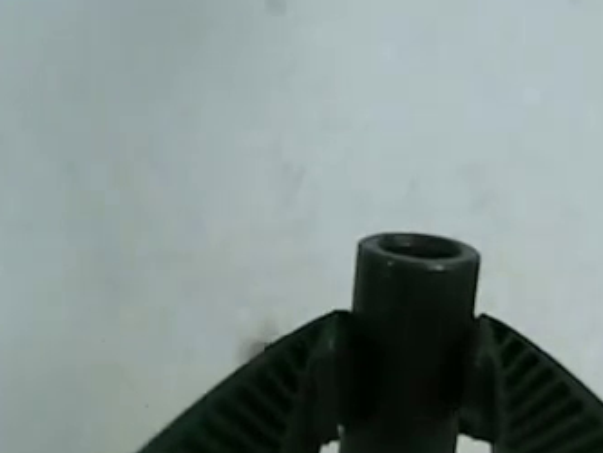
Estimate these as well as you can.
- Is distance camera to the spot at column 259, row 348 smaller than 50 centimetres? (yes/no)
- yes
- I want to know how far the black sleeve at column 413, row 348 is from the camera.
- 13.0 centimetres
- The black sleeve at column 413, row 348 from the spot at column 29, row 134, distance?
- 23.1 centimetres
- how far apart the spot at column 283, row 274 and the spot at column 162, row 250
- 4.5 centimetres
